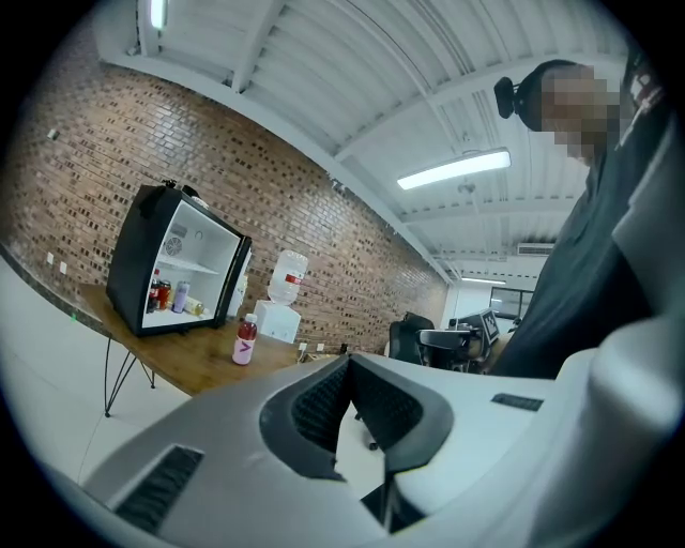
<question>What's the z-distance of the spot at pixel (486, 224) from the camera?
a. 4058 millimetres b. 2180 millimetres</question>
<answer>b.</answer>
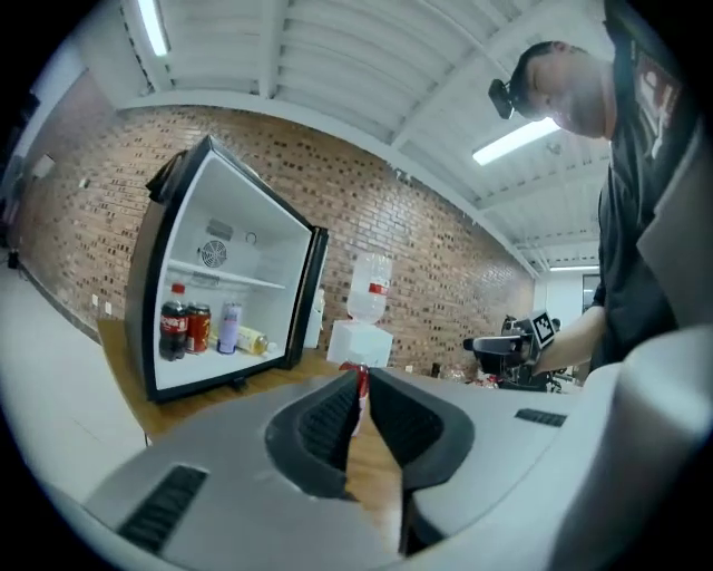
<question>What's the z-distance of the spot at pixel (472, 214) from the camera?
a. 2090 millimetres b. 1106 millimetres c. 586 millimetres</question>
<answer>a.</answer>
